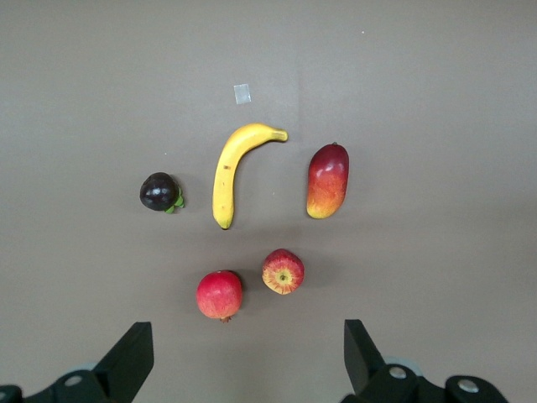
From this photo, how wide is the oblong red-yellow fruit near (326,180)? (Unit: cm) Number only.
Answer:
6.2
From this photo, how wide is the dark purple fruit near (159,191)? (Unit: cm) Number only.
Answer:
5.9
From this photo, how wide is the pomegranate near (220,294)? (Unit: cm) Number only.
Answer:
7.7
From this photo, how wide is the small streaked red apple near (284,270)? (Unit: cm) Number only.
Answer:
7.0
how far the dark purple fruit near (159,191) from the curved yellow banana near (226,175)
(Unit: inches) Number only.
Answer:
4.2
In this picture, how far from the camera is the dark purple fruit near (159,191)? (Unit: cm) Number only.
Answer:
50.9
